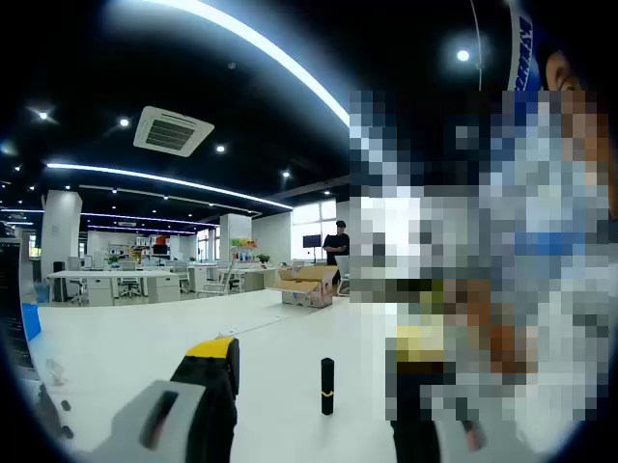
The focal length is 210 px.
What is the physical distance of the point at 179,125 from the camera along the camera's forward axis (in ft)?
5.586

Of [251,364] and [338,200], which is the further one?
[338,200]

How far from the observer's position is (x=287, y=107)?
2.255 m

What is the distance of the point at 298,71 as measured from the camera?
134.8 cm

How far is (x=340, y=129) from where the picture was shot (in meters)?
2.866

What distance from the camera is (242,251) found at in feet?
16.084

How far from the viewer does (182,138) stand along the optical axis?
76.54 inches

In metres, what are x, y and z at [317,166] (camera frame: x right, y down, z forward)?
(0.078, -1.639, 4.071)

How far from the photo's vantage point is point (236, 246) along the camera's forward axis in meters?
4.774

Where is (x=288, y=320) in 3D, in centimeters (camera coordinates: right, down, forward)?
(-9.7, 29.2, 74.1)

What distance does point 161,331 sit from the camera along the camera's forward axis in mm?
492

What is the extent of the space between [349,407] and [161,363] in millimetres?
410

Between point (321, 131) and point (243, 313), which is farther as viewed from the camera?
point (321, 131)

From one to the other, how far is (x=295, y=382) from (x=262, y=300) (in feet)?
2.726

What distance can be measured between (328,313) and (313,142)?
3.107 meters

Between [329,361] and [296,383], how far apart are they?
5.63 inches

